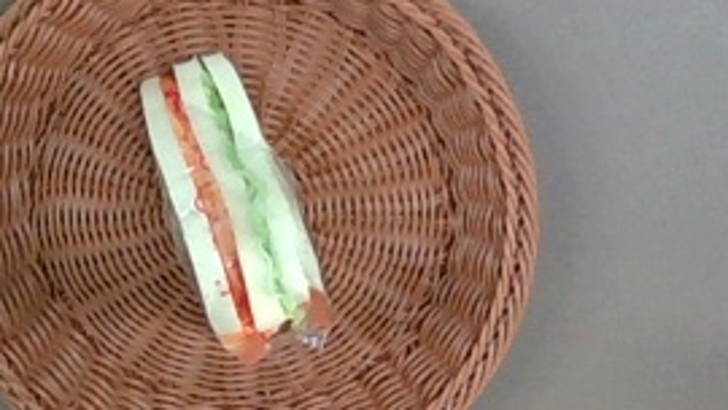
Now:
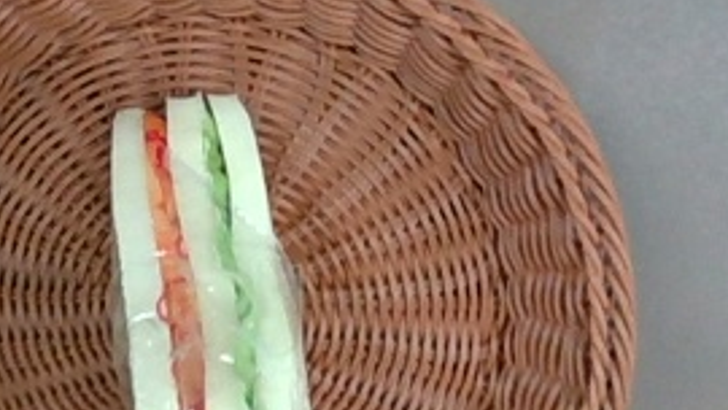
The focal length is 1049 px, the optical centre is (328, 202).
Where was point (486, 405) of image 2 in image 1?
[449, 237]
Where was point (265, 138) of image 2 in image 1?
[248, 78]
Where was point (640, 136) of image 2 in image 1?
[520, 18]
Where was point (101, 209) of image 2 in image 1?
[145, 153]
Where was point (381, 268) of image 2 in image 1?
[350, 153]
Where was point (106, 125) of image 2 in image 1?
[136, 93]
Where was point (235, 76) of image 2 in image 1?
[218, 39]
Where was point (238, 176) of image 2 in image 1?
[233, 107]
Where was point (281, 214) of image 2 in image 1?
[272, 129]
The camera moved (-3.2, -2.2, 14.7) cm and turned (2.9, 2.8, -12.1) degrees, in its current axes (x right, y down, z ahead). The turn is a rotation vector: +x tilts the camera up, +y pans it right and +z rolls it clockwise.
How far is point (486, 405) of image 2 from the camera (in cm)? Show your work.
Match in image 1: (449, 237)
Lens distortion: small
Corrected for the turn = (449, 237) rotated by (-2.9, -2.8, 12.1) degrees = (382, 309)
Shift in x = 382 - 486 = -104 px
Pixels from centre = 382 - 328 = 54 px
Depth = (focal length * move right - pixels from centre * move ahead) / shift = (1049 * (-3.2) - 54 * 14.7) / (-104) = (-3356.8 - 793.8) / (-104) = -4150.6 / (-104) = 39.9 cm
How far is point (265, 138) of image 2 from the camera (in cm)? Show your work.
Match in image 1: (248, 78)
Lens distortion: small
Corrected for the turn = (248, 78) rotated by (-2.9, -2.8, 12.1) degrees = (219, 111)
Shift in x = 219 - 265 = -46 px
Pixels from centre = 219 - 328 = -109 px
Depth = (focal length * move right - pixels from centre * move ahead) / shift = (1049 * (-3.2) - (-109) * 14.7) / (-46) = (-3356.8 - (-1602.3)) / (-46) = -1754.5 / (-46) = 38.1 cm
